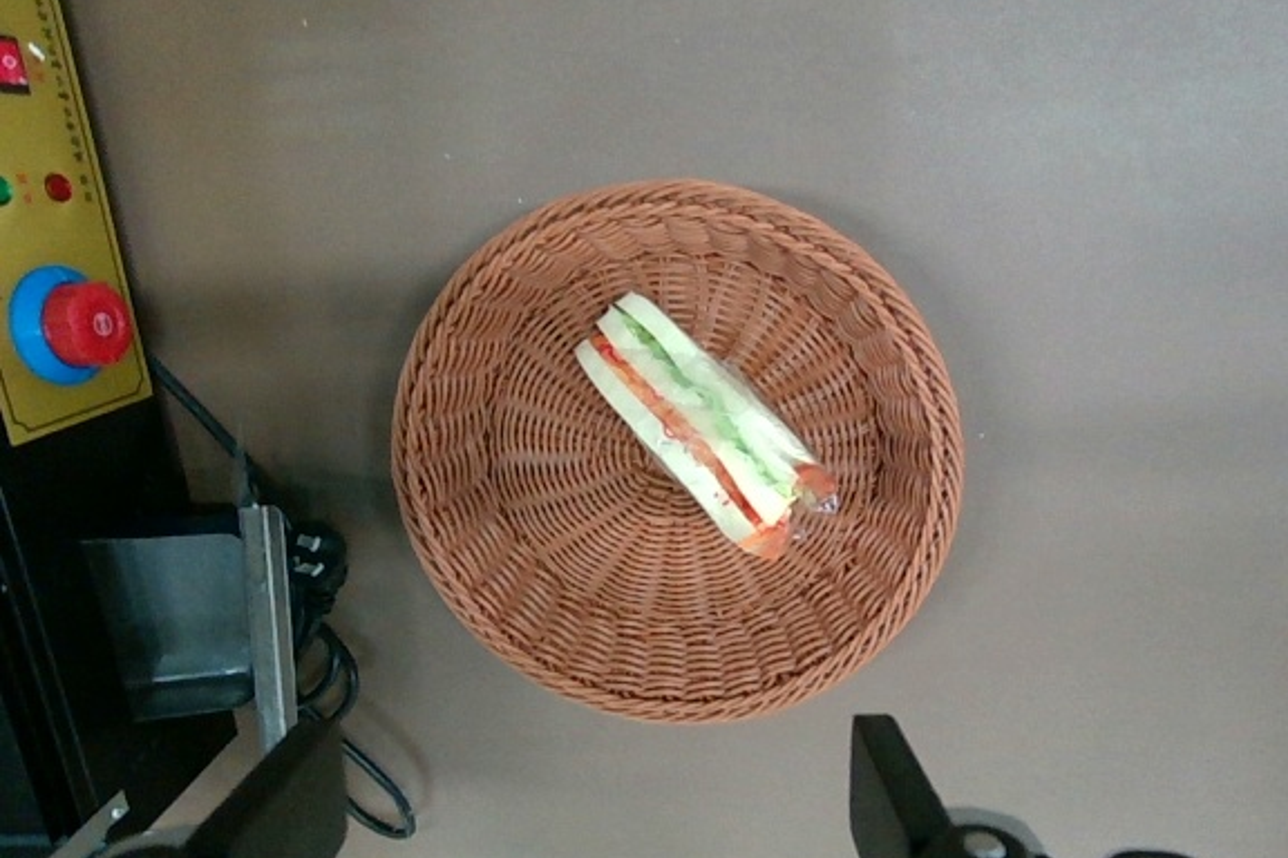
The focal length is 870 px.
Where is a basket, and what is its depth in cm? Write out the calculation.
Position in the image: (481, 559)
Opposite edges: (392, 452), (962, 452)
Size in the image = 962 − 392 = 570 px
Physical size ≈ 28.9 cm
Depth = focal length × physical size ÷ size in the image = 870 × 28.9 ÷ 570 = 44.1 cm
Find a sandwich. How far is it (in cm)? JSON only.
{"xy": [705, 425], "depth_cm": 38.3}
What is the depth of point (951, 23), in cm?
42.1
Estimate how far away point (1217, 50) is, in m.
0.417
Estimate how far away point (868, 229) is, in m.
0.452
